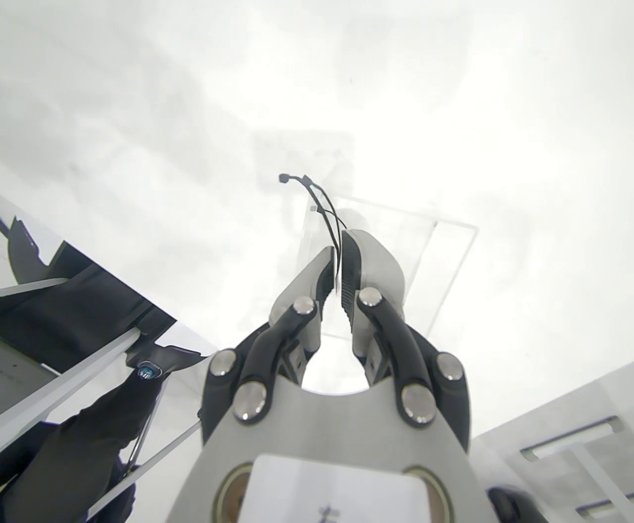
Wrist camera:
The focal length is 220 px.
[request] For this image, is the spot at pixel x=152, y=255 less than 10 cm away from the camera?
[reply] No
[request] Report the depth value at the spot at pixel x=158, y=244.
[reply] 17.7 cm
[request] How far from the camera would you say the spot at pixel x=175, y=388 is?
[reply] 119.0 cm
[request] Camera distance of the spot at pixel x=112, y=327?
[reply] 52.9 cm
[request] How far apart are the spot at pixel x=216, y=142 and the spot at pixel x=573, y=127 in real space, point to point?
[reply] 23.1 cm
